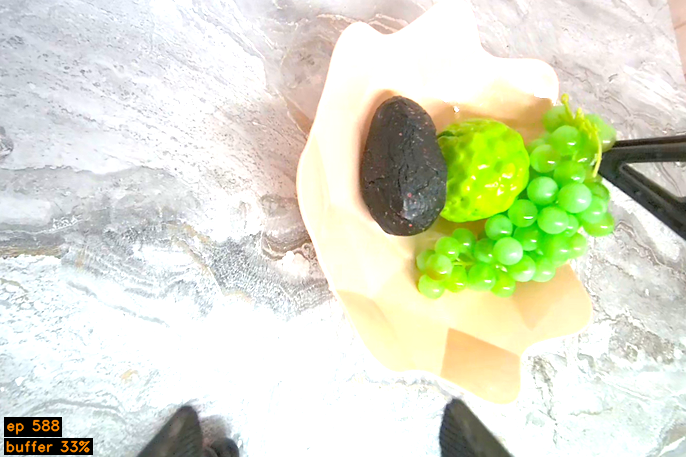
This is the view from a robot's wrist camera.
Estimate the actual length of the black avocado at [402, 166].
close to 9 cm
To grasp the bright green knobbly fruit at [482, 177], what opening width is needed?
Just about 6 cm.
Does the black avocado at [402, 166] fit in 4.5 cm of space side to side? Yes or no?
no
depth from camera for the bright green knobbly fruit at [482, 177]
Maybe 24 cm.
